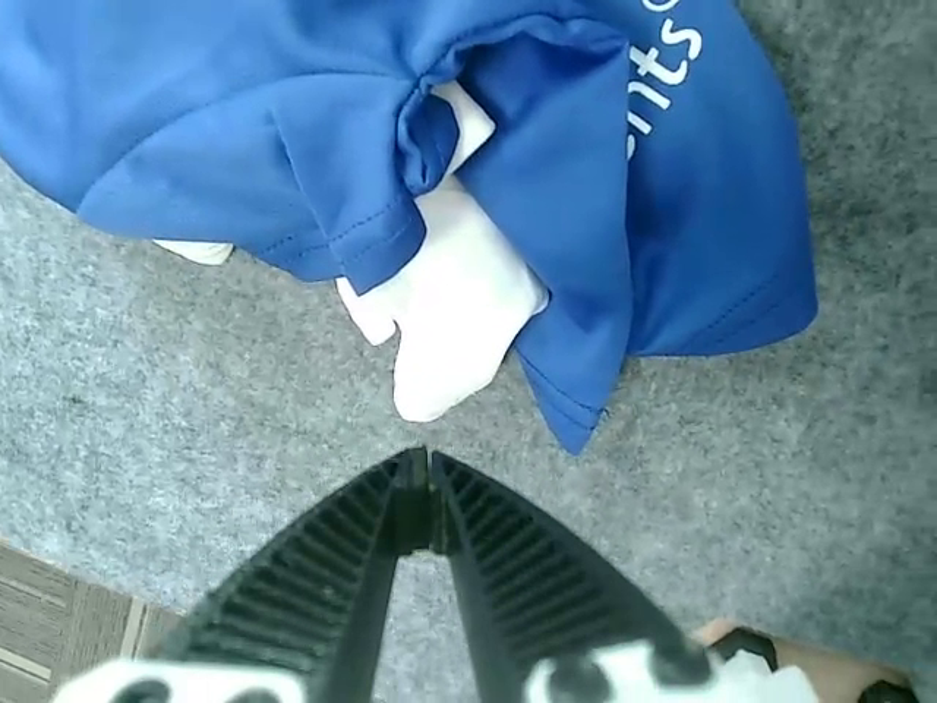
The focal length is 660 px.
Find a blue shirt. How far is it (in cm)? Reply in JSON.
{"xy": [293, 132], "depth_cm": 15.1}
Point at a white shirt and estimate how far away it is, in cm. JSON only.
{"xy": [447, 315], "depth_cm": 20.6}
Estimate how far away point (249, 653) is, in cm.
8.0
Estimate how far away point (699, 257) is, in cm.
19.8
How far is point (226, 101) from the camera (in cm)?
15.7
